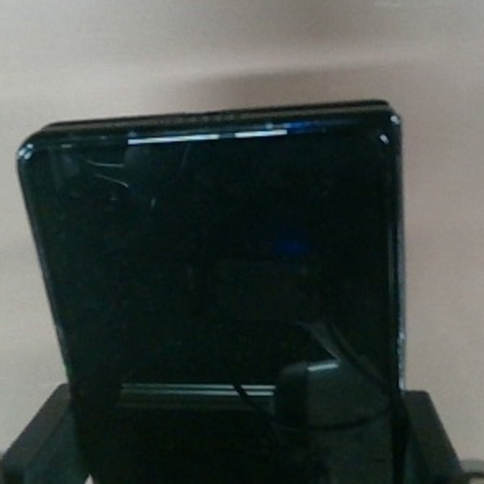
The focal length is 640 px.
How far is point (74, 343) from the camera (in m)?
0.128
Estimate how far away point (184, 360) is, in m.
0.128
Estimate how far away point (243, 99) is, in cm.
22.0
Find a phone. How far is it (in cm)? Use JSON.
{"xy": [219, 248], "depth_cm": 12.0}
